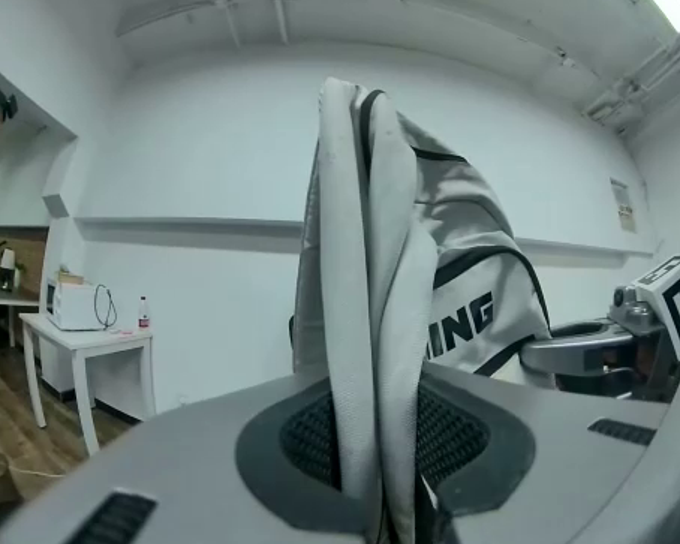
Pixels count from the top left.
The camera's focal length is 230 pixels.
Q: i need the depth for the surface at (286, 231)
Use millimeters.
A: 1253 mm
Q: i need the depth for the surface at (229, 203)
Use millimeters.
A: 1132 mm
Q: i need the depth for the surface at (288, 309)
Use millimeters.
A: 1205 mm
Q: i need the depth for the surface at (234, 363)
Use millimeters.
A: 1182 mm
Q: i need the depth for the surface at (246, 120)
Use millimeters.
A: 1192 mm
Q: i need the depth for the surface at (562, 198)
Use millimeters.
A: 1095 mm
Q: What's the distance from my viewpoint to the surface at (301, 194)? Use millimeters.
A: 1132 mm
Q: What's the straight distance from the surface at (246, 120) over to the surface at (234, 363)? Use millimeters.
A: 1417 mm
